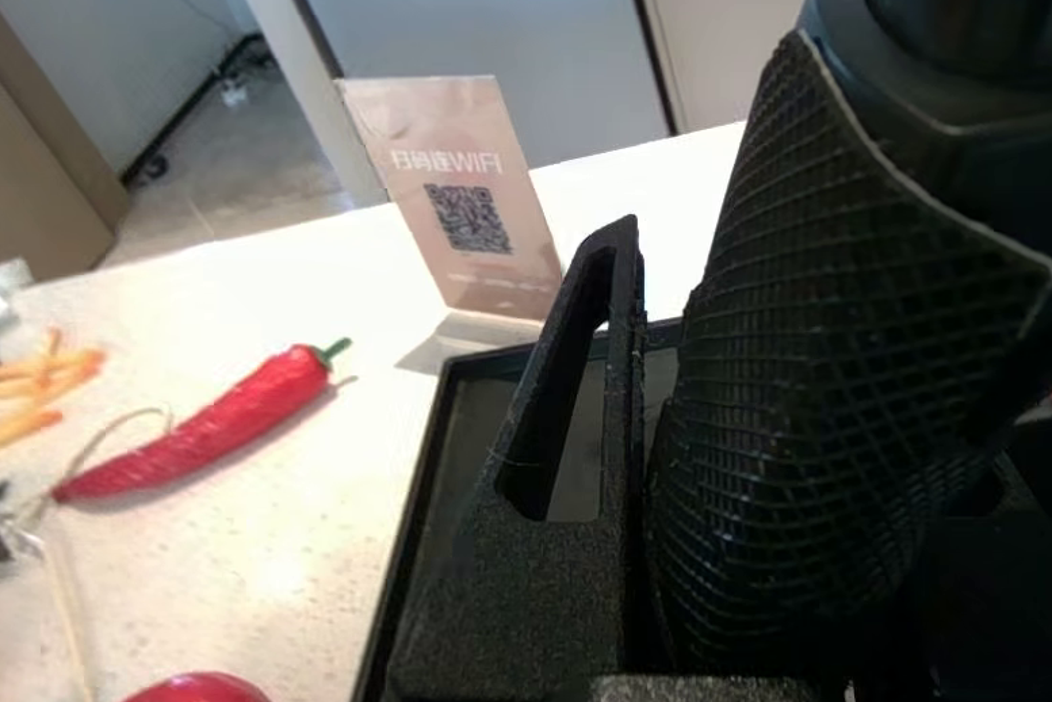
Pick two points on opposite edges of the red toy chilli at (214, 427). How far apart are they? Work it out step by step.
Real span ~ 14.4 cm
Endpoints: (95, 498), (331, 358)
Span in the image = sqrt((331 - 95)**2 + (498 - 358)**2) = 274 px
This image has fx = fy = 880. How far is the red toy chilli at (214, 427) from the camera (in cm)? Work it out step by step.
Depth = focal length * real span / span in the image = 880 * 14.4 / 274 = 46.2 cm
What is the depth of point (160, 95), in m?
3.36
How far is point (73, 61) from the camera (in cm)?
292.6
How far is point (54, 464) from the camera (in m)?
0.52
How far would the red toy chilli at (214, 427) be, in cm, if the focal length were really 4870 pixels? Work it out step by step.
Depth = focal length * real span / span in the image = 4870 * 14.4 / 274 = 255.9 cm
